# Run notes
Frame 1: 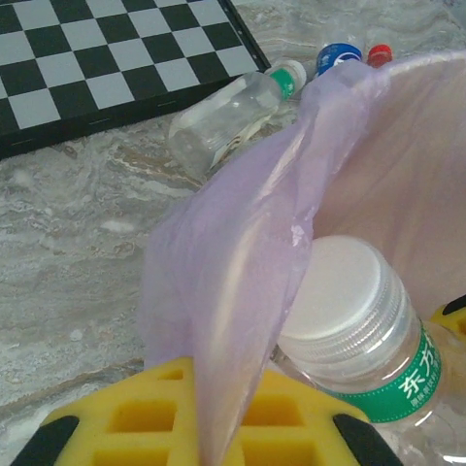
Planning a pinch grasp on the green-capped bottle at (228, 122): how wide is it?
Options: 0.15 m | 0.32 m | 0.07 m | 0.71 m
0.07 m
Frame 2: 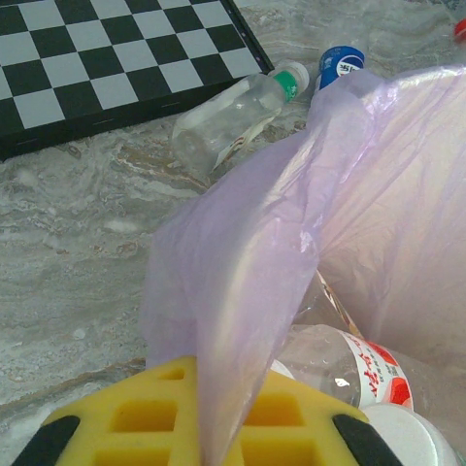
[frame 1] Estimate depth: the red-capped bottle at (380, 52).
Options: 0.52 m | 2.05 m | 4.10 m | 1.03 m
0.52 m
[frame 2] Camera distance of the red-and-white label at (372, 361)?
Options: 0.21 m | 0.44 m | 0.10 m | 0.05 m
0.21 m
